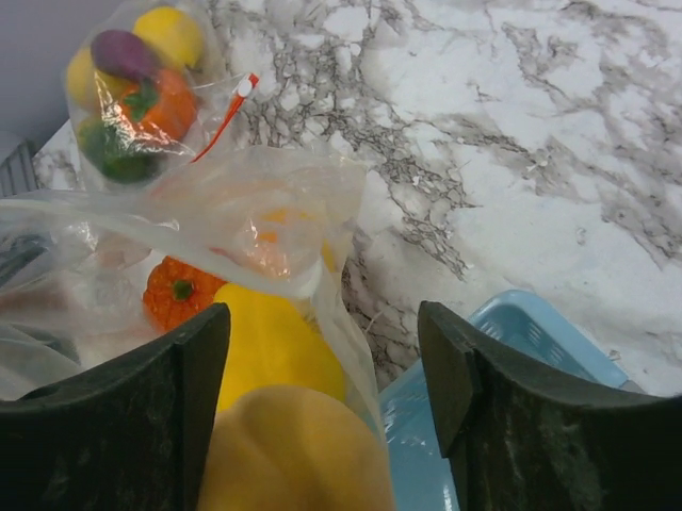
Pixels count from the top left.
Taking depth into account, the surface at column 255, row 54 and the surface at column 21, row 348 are 42.8 centimeters apart.
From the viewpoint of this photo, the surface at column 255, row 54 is 47.1 centimeters away.
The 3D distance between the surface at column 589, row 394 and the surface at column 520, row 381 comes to 1.3 centimeters.
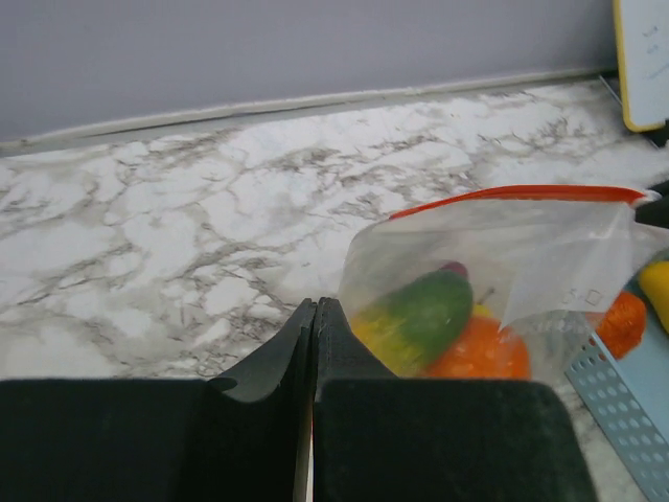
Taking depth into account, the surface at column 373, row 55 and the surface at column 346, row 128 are 10.7 centimeters apart.
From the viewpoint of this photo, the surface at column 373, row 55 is 57.1 centimeters away.
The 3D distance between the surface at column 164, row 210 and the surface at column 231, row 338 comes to 18.4 centimeters.
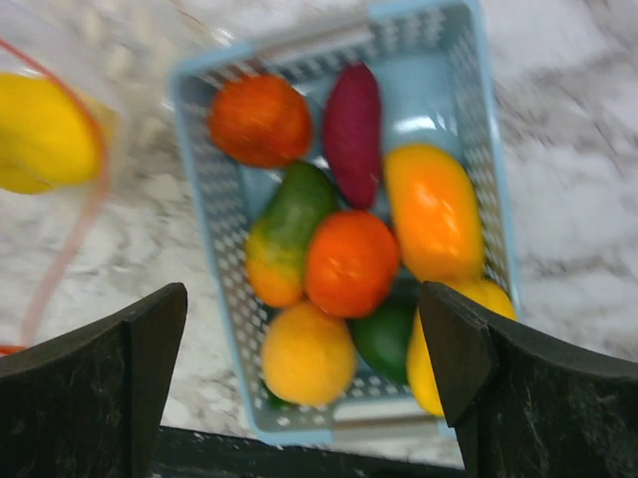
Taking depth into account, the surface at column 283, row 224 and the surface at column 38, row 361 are 22.9 centimeters apart.
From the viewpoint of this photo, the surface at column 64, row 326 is 42.6 centimeters away.
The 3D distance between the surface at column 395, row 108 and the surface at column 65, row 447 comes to 31.2 centimeters.
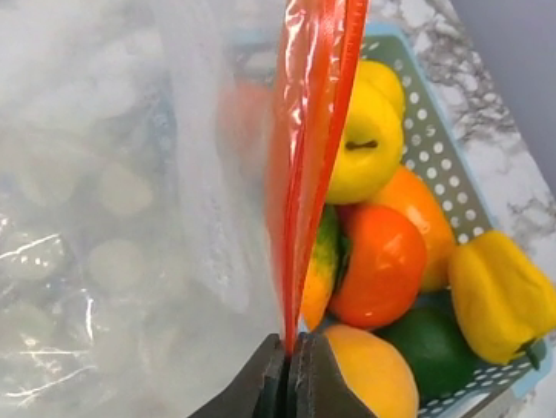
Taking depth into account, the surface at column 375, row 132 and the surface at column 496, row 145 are 34.1 centimeters apart.
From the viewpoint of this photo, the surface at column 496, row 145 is 65.2 centimeters away.
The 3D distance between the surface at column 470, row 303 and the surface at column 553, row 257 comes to 28.0 centimeters.
